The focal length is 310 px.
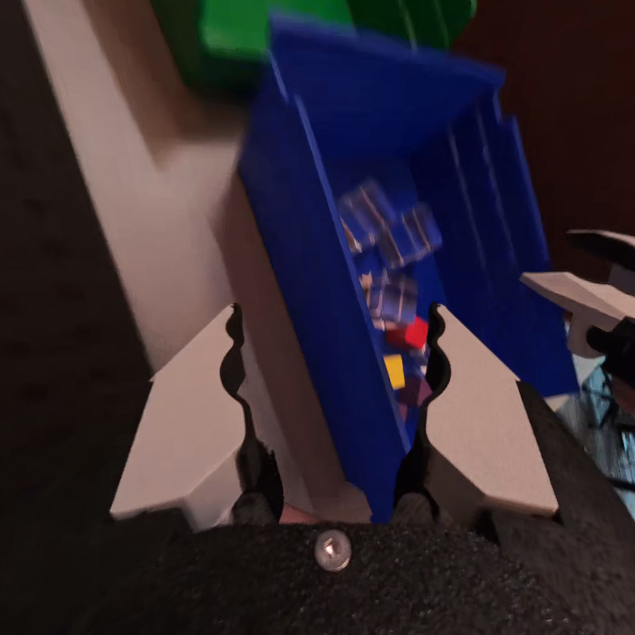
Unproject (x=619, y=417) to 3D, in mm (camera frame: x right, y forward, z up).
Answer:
(3140, 2979, -1038)

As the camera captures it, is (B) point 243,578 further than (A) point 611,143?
No

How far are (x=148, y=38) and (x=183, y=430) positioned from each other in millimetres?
260

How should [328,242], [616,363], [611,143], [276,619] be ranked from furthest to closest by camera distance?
[611,143] → [616,363] → [328,242] → [276,619]

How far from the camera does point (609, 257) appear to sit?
0.222 metres

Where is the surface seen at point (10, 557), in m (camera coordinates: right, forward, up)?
(-0.126, 0.135, -0.100)

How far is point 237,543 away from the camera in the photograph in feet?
0.163

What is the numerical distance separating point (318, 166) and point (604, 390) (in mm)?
4250

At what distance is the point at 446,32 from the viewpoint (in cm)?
25.5

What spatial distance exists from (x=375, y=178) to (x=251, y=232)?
14.2cm

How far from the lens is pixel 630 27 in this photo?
0.700ft

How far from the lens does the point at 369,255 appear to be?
0.287m

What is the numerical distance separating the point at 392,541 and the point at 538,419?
50 mm

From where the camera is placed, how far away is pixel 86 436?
0.511 feet

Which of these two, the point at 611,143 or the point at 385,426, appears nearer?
the point at 385,426

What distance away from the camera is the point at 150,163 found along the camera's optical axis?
0.208 metres

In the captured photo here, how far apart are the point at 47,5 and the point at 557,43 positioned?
35.2cm

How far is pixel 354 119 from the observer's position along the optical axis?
9.24 inches

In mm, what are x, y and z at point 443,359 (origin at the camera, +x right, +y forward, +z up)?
(40, 96, -13)

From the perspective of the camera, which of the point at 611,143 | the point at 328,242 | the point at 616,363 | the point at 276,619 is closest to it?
the point at 276,619

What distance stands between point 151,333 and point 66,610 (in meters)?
0.163

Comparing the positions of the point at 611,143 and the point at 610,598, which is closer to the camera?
the point at 610,598

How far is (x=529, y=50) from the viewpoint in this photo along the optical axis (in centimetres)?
27.0
